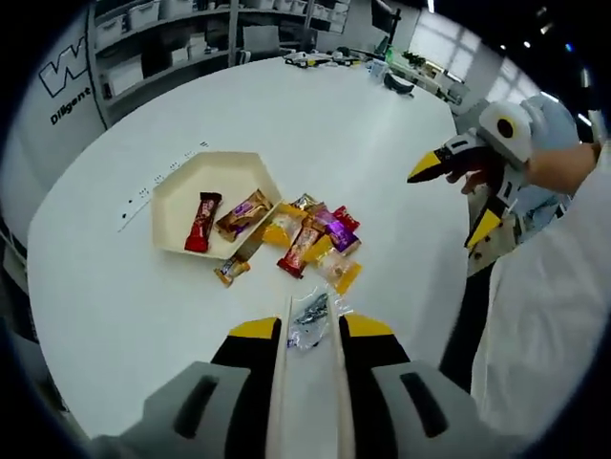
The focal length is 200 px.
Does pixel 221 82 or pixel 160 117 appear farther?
pixel 221 82

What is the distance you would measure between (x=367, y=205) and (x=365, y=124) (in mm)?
312

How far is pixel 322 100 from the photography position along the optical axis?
0.563m

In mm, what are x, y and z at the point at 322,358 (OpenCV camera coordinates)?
(15, 153, 204)

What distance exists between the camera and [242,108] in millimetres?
477

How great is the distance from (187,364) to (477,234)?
353 millimetres

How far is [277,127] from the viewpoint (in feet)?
1.420

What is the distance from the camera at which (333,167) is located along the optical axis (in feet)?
1.238

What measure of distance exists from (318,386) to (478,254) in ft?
5.759

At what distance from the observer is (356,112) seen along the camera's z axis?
21.63 inches

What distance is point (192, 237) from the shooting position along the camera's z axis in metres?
0.244

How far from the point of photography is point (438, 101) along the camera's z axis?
103.7 centimetres

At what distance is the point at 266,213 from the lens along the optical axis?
0.275m

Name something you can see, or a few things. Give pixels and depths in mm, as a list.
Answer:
- table (335, 124): 477 mm
- red bar (201, 220): 256 mm
- tray (172, 196): 284 mm

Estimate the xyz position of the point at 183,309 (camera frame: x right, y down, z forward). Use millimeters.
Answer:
(-161, 103, 207)

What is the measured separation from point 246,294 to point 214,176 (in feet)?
0.701

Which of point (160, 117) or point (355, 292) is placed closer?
point (355, 292)

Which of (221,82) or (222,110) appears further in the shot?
(221,82)
